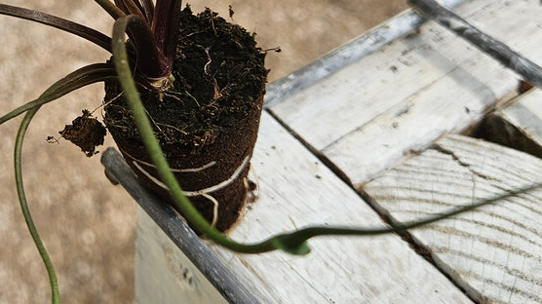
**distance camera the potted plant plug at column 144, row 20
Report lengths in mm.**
346

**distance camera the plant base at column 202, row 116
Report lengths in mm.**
343

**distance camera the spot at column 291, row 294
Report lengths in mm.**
363

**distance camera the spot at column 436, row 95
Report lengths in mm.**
416

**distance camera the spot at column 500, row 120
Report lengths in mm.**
412

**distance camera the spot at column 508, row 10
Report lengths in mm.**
447

